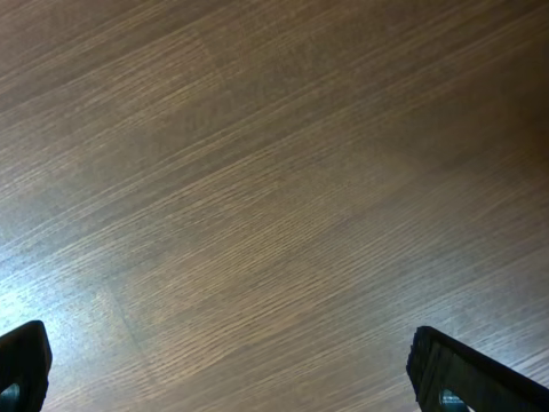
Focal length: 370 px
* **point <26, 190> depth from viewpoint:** 29.1 centimetres
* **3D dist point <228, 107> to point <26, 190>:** 18.3 centimetres
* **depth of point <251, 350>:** 30.8 centimetres
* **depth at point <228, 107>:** 30.2 centimetres
